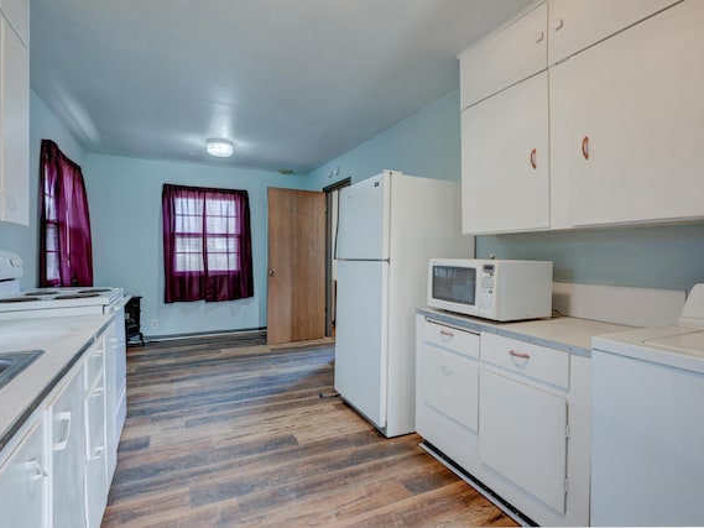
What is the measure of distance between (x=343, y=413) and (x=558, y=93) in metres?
2.42

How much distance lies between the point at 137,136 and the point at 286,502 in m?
3.82

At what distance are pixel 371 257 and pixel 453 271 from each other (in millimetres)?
623

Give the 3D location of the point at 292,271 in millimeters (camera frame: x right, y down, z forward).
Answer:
(-797, 99, 4927)

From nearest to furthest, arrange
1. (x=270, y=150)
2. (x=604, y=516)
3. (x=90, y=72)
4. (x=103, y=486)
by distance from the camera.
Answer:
1. (x=604, y=516)
2. (x=103, y=486)
3. (x=90, y=72)
4. (x=270, y=150)

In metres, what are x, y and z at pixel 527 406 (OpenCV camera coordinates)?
(0.74, 0.60, 1.54)

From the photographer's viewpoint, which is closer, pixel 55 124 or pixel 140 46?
pixel 140 46

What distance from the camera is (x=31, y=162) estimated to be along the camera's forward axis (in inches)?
110

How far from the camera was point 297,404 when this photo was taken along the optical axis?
288 cm

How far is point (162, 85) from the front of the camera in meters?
2.71

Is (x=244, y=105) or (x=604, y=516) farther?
(x=244, y=105)

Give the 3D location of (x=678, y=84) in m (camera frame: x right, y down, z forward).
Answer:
(1.14, -0.63, 1.26)

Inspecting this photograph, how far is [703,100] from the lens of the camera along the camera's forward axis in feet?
3.96

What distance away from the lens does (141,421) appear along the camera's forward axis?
8.49ft

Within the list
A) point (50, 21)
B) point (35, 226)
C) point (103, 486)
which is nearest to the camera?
point (103, 486)

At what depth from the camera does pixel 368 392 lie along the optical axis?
2.55 m

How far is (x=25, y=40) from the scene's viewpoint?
1.64m

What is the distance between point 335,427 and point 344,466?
1.59ft

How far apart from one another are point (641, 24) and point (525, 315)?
1.27m

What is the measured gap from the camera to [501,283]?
1763mm

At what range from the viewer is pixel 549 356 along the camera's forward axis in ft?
4.77

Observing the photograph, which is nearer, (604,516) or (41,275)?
(604,516)

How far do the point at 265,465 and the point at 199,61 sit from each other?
98.4 inches
